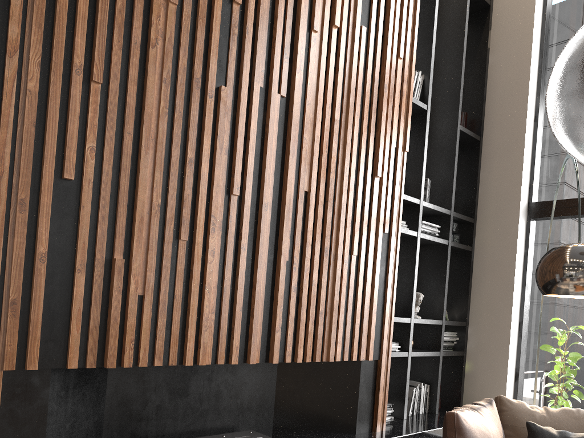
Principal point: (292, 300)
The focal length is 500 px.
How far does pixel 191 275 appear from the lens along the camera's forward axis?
263 centimetres

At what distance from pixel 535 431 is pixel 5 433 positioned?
2.75 m

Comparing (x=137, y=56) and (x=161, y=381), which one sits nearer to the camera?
(x=137, y=56)

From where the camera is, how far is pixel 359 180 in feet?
11.5

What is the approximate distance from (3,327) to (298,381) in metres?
2.10

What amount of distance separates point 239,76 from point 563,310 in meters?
3.57

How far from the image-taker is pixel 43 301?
2.14 meters

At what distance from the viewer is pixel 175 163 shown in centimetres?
254

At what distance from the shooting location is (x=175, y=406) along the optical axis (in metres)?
3.13

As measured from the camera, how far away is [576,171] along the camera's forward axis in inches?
91.4

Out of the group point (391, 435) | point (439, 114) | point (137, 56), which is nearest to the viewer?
point (137, 56)

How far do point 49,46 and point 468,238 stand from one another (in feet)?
13.2

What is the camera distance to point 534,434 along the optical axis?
9.50 feet

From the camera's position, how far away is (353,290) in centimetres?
352

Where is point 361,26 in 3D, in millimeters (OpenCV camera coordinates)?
(480, -1895, 3456)

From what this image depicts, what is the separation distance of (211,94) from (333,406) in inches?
88.7

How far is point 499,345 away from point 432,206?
1.47 meters

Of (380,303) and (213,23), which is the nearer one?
(213,23)

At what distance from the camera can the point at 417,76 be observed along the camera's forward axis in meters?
4.28

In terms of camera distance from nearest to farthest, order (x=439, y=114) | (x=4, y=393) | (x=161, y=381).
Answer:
(x=4, y=393) → (x=161, y=381) → (x=439, y=114)

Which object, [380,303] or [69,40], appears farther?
[380,303]

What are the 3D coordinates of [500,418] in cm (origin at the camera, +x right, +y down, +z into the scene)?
(130, 74, 312)

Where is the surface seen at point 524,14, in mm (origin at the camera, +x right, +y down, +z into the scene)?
(2208, -2715, 4744)
